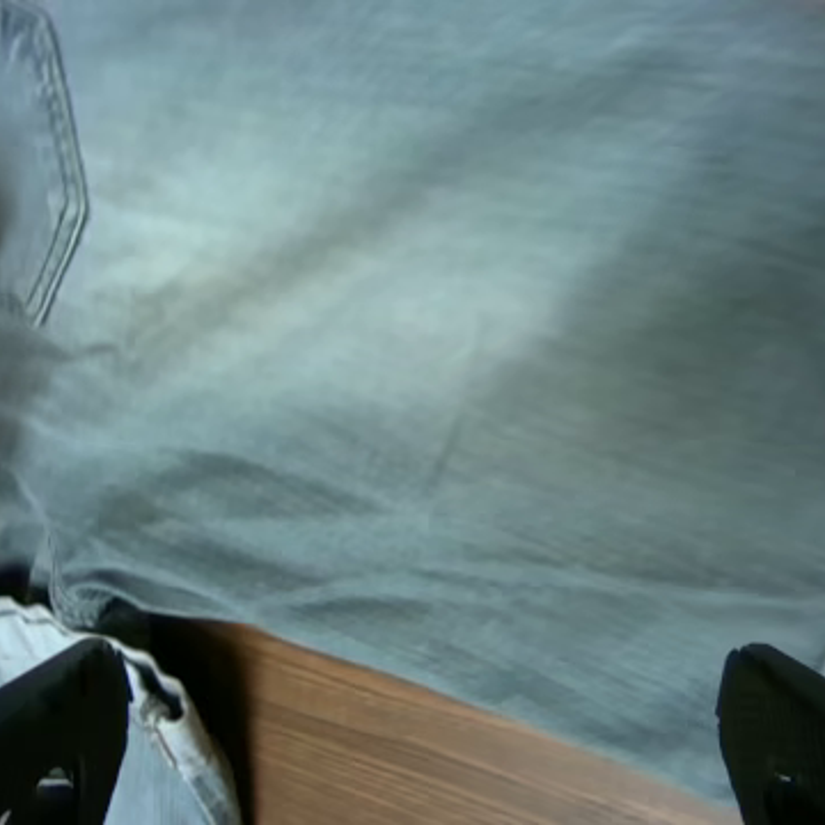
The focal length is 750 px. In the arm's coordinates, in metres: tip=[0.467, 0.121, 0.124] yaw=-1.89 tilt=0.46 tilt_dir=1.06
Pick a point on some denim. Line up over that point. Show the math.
Denim: at (537, 347)
Spot straight below the gripper: (632, 395)
Error right in the image: about -0.027 m
Error up in the image: about 0.010 m
Image right, in the arm's axes = (cos(yaw), sin(yaw)) = (cos(-1.89), sin(-1.89)) = (-0.314, -0.949)
Image up, in the arm's axes = (-sin(yaw), cos(yaw)) = (0.949, -0.314)
Move = error right * image right + error up * image up = -0.027 * (-0.314, -0.949) + 0.010 * (0.949, -0.314) = (0.018, 0.022) m
Goal = tip + move = (0.467, 0.121) + (0.018, 0.022) = (0.485, 0.143) m
Length of the move = sqrt(0.018^2 + 0.022^2) = 0.028 m
Lined up to begin with (within 0.02 m)? 0.028 >= 0.02, so no
